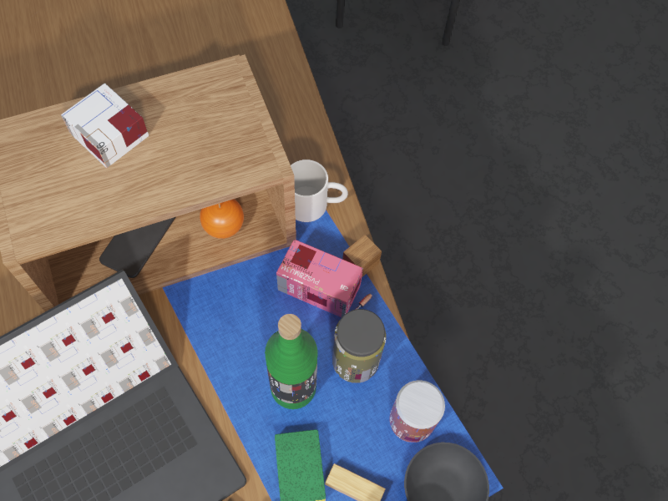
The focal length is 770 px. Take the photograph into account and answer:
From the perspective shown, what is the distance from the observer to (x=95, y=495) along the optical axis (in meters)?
1.175

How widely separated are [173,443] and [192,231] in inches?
14.70

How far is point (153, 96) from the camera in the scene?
1216 millimetres

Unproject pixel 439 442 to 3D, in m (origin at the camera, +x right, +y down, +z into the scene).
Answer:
(0.166, 0.302, 1.202)

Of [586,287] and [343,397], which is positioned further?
[586,287]

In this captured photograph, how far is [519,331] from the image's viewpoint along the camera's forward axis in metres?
2.242

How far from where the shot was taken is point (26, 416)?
1.167 meters

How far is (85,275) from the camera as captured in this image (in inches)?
52.15

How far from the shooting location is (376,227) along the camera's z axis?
2.375m

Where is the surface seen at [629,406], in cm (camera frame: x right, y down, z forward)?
(83.1, 43.9, 215.7)

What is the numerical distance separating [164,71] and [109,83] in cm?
11.1

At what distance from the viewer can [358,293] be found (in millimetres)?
1345

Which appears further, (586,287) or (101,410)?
(586,287)

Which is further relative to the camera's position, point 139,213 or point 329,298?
point 329,298

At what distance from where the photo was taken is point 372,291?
1.347 metres

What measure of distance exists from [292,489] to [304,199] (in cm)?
48.0

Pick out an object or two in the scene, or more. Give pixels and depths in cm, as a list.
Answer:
- jar [358,346]: 114.5 cm
- sponge [300,466]: 118.4 cm
- can [417,411]: 114.7 cm
- block [353,485]: 117.9 cm

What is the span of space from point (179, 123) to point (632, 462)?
158.6 centimetres
